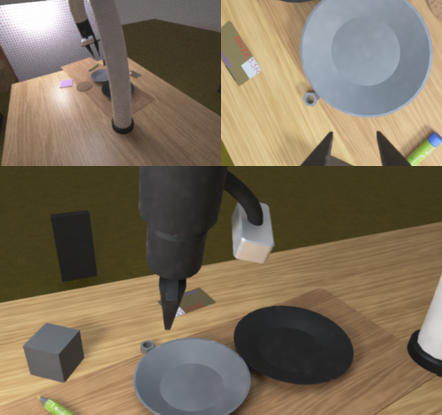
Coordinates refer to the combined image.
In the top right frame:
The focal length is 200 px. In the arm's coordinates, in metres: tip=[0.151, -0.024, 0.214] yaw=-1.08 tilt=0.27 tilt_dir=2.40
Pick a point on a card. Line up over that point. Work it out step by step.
Card: pixel (234, 54)
Going straight down, the gripper lands at: (379, 76)
Offset right in the image ≈ -0.217 m
Offset up in the image ≈ 0.018 m
Image right, in the arm's axes = (cos(yaw), sin(yaw)) = (cos(-1.08), sin(-1.08)) = (0.471, -0.882)
Image up, in the arm's axes = (-sin(yaw), cos(yaw)) = (0.882, 0.471)
Move = offset right × image right + offset up × image up = -0.217 × (0.471, -0.882) + 0.018 × (0.882, 0.471) = (-0.086, 0.200) m
Goal = tip + move = (0.151, -0.024) + (-0.086, 0.200) = (0.065, 0.176) m
Distance to move = √((-0.086)² + 0.200²) = 0.218 m
Lined up to begin with (within 0.02 m)? 0.218 ≥ 0.02, so no
